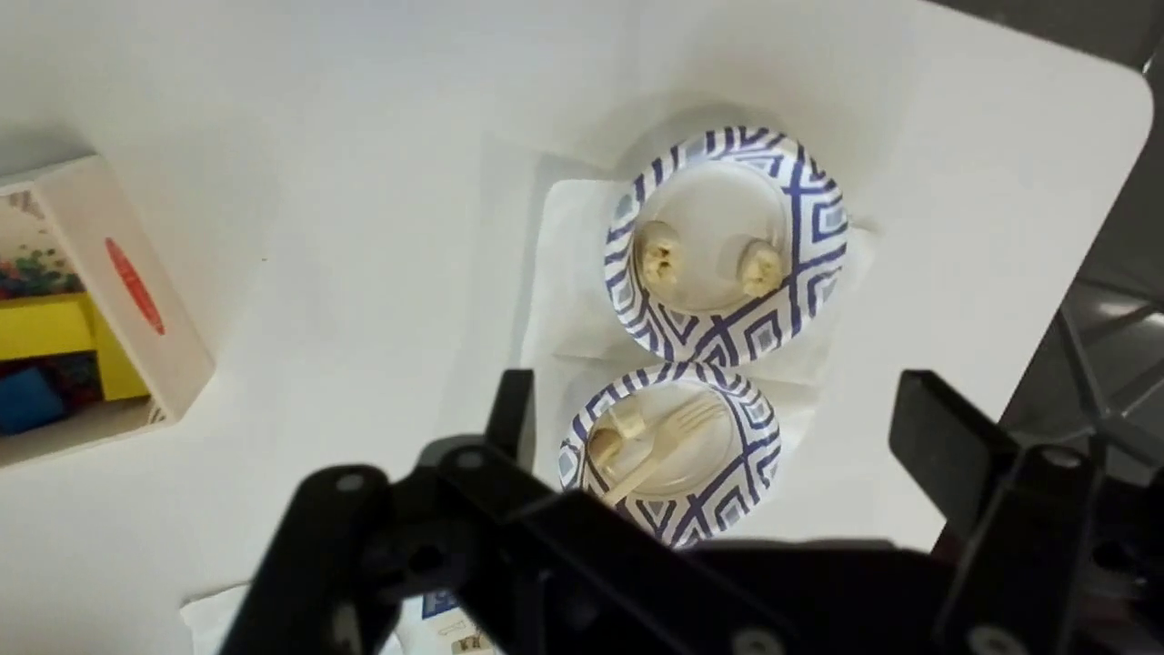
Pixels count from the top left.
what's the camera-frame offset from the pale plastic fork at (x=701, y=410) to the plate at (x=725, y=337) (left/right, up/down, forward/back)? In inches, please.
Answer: right: 0.4, up: 2.0, back: 1.4
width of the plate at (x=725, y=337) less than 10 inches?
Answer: Yes.
